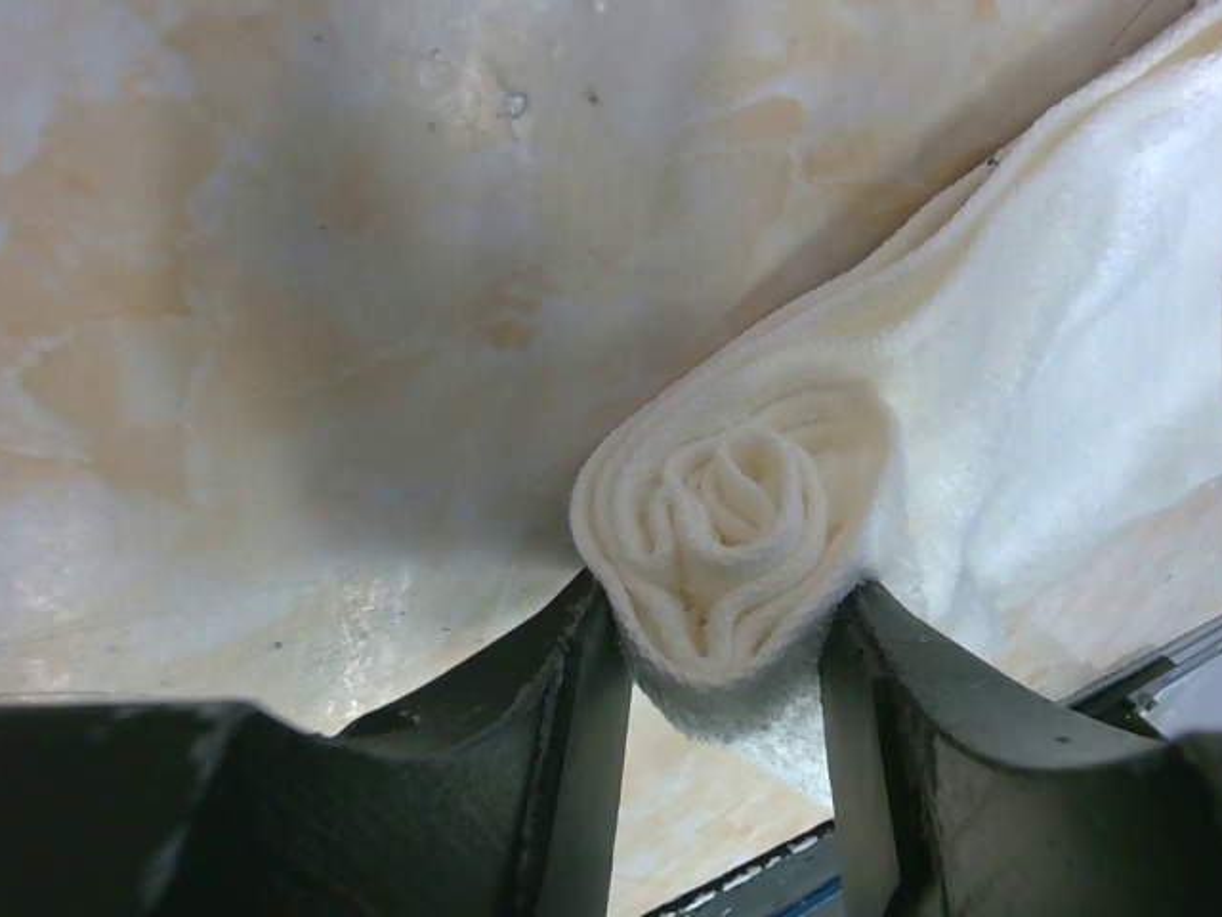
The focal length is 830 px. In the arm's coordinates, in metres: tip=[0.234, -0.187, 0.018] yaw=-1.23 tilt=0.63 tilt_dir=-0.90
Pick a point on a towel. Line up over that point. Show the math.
Towel: pixel (965, 409)
Where the gripper would land: (684, 523)
Gap right in the image ≈ 0.053 m
Gap up in the image ≈ 0.016 m
Image right, in the arm's axes = (cos(yaw), sin(yaw)) = (cos(-1.23), sin(-1.23)) = (0.334, -0.942)
Image up, in the arm's axes = (-sin(yaw), cos(yaw)) = (0.942, 0.334)
Move = gap right × image right + gap up × image up = 0.053 × (0.334, -0.942) + 0.016 × (0.942, 0.334) = (0.033, -0.045) m
New position = tip + move = (0.234, -0.187) + (0.033, -0.045) = (0.267, -0.232) m
Length of the move = √(0.033² + (-0.045)²) = 0.056 m
Lined up before the move (within 0.02 m)? 0.056 ≥ 0.02, so no
